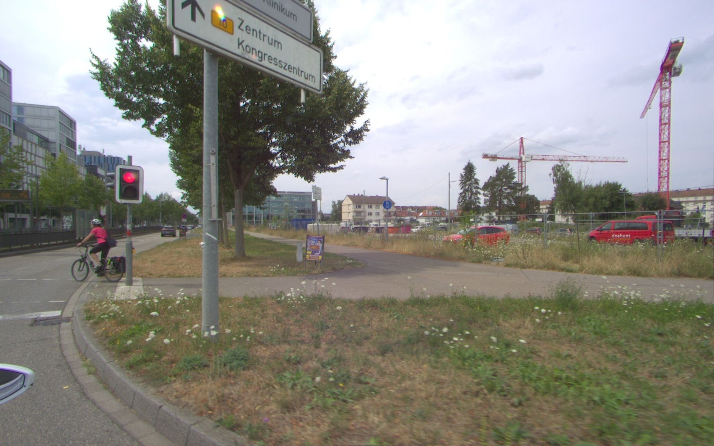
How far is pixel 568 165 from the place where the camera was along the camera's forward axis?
66.0m

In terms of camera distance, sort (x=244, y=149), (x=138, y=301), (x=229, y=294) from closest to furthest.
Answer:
(x=138, y=301) < (x=229, y=294) < (x=244, y=149)

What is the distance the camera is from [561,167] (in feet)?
210

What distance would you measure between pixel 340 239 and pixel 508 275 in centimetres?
2036

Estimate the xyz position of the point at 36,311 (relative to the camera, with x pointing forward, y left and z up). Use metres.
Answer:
(6.81, 6.00, -1.46)

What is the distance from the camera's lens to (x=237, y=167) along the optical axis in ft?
54.0

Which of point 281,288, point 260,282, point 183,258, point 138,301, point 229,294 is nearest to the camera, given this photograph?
point 138,301

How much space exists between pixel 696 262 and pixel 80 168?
38.9m

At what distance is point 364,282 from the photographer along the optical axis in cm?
1053

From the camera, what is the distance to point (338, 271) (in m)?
13.1

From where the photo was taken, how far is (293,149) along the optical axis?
13927mm

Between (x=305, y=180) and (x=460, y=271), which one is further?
(x=305, y=180)

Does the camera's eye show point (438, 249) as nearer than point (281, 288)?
No

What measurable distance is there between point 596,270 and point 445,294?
6.04 m

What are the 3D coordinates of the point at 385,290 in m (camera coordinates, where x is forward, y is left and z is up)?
(9.18, -0.71, -1.47)

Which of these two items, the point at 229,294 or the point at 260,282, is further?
the point at 260,282

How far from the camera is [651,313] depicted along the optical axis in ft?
20.2

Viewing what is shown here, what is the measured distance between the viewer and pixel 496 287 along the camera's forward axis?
9420 mm

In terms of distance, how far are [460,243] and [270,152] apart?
10269mm

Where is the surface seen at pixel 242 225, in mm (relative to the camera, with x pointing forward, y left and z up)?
(16528, 5211, 206)

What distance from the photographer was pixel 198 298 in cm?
758

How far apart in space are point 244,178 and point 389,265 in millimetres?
7564

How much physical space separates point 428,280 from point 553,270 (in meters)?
4.74
